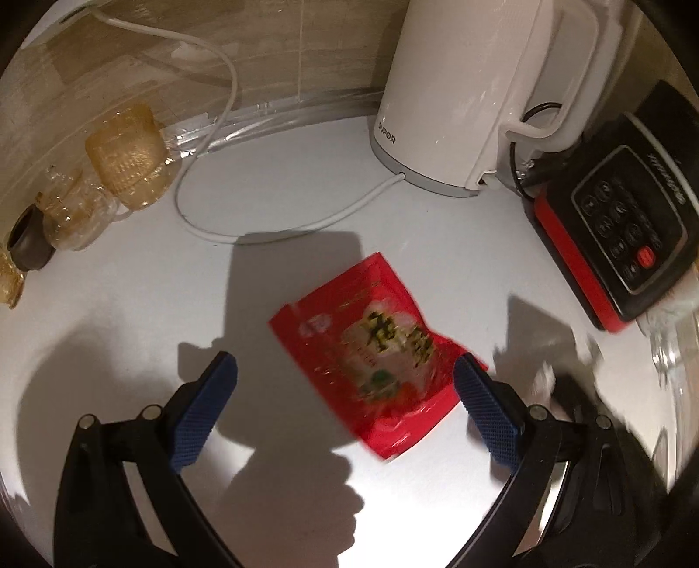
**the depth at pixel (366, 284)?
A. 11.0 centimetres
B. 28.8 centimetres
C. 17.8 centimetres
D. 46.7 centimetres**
C

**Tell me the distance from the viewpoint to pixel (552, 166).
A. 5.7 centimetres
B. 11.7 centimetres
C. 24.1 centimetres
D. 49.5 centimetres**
C

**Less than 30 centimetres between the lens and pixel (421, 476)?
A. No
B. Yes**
B

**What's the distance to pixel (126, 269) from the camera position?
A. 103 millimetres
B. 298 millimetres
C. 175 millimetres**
C

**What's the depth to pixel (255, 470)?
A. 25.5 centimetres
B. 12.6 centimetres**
B

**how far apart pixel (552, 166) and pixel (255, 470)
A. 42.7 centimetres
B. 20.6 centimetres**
A

